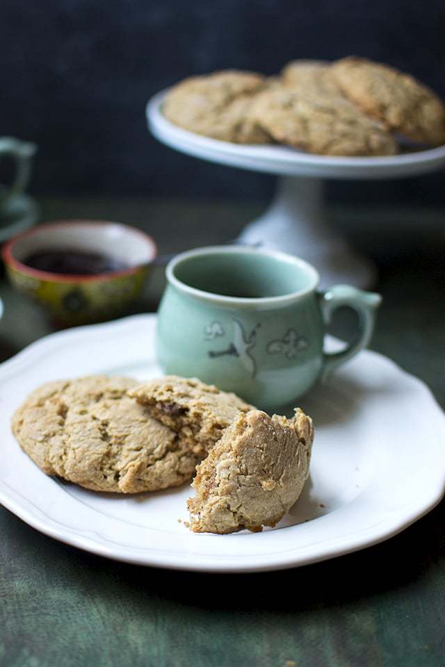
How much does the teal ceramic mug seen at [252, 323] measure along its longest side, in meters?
about 0.103 meters
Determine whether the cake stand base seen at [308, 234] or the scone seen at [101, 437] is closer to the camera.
the scone
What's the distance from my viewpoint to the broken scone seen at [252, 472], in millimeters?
about 499 millimeters
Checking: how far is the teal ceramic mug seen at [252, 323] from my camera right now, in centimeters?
about 57.2 centimeters
